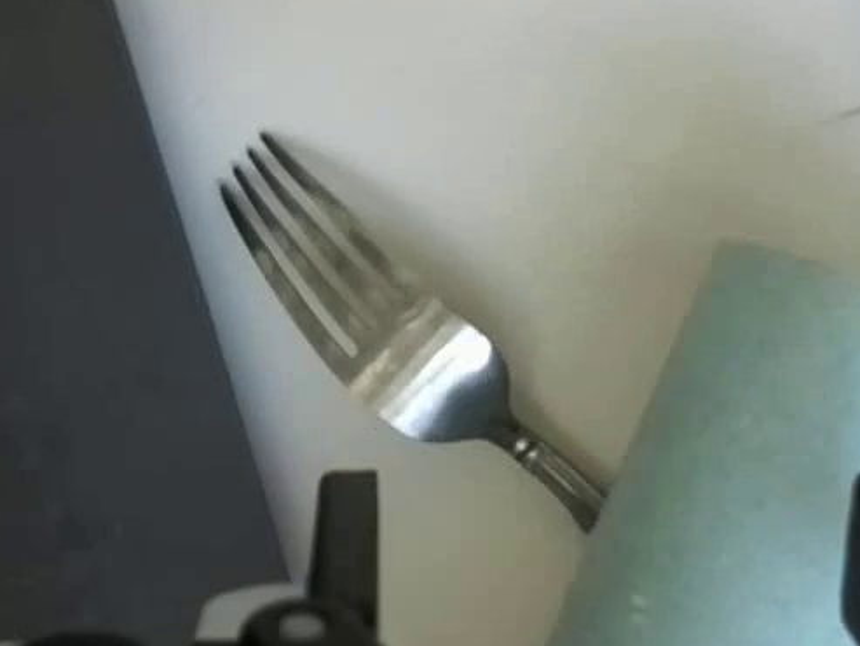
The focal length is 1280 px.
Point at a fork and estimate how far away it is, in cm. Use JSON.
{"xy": [412, 357], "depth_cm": 25.3}
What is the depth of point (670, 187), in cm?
23.9
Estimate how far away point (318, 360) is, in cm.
27.1
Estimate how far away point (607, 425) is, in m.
0.256
